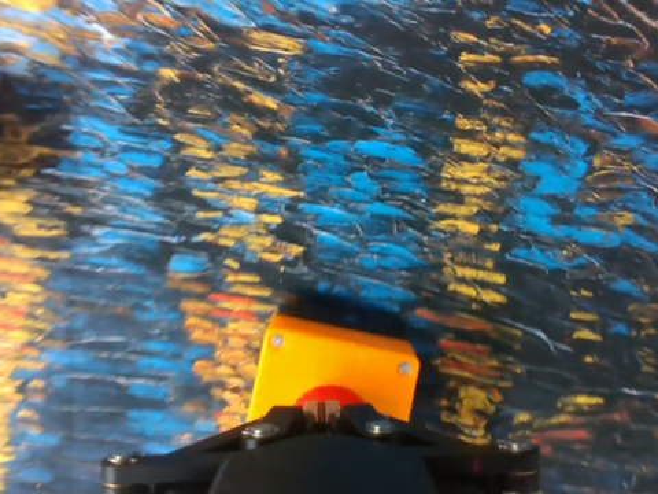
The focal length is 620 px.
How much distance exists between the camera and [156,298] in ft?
1.19

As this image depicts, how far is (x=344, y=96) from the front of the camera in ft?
1.17

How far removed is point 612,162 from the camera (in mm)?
362

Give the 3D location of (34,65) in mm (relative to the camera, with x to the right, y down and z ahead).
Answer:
(-167, -103, 355)

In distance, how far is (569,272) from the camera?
367 millimetres

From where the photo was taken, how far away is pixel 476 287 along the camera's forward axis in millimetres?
366

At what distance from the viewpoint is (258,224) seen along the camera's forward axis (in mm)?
361

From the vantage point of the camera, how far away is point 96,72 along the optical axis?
355 mm

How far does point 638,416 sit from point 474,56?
0.23 metres

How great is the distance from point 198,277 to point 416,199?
5.33 inches

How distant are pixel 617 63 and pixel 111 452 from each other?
373 mm

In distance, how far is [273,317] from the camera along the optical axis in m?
0.33

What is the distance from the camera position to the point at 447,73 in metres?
0.36

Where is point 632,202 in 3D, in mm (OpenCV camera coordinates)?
(178, -26, 364)

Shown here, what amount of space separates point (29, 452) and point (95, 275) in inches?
4.44

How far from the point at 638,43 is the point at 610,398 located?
0.686 ft

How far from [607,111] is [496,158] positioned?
0.07 metres

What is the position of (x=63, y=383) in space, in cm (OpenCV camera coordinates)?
(-15.6, 8.0, 36.7)
